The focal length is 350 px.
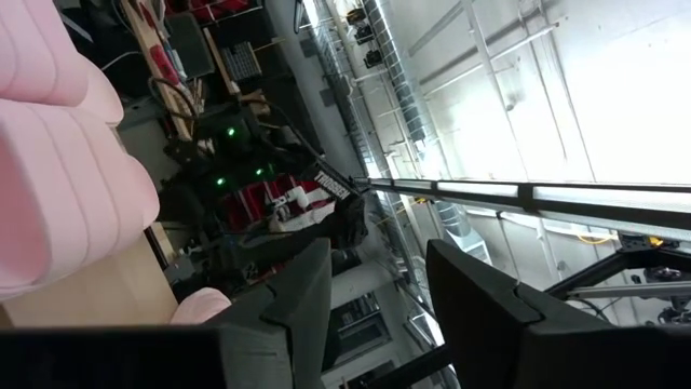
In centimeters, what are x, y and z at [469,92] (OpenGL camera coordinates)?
(118.5, 103.0, -340.8)

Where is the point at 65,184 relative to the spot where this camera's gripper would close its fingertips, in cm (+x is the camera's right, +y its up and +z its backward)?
(-16.4, 2.6, -7.9)

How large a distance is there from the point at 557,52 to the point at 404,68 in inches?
74.78

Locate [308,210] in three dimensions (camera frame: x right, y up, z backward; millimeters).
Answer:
(-294, -92, -2603)

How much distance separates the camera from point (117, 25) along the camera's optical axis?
7.068 ft

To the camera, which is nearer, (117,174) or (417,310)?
(117,174)

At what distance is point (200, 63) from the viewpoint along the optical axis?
8.289 ft

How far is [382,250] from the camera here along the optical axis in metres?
5.34

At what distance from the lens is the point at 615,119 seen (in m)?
2.15

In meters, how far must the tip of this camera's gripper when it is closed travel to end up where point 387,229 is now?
5.36

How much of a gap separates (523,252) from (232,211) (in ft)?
10.34

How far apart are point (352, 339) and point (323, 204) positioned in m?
3.17

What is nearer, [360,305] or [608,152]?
[608,152]

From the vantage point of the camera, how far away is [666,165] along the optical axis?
6.474 feet

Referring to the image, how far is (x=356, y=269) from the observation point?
17.048 feet

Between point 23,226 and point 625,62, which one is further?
point 625,62

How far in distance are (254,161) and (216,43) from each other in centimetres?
454.4

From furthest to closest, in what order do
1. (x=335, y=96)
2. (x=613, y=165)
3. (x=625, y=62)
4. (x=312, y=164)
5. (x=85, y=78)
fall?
1. (x=335, y=96)
2. (x=613, y=165)
3. (x=625, y=62)
4. (x=312, y=164)
5. (x=85, y=78)

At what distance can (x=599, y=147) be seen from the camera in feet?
7.64

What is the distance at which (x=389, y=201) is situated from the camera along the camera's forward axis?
5.27 m

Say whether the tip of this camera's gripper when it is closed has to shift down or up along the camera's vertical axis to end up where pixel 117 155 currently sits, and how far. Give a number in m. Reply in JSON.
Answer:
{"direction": "up", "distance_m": 0.048}

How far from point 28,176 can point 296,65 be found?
495.7 centimetres

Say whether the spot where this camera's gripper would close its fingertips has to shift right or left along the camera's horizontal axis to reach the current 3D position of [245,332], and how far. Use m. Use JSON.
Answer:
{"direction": "left", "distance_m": 0.022}

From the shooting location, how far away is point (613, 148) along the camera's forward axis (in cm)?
223.2

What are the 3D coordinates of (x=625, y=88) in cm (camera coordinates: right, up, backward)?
(163.1, 64.4, -203.1)

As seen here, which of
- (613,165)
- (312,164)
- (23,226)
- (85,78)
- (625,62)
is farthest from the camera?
(613,165)

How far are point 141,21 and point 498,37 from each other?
2.55 metres
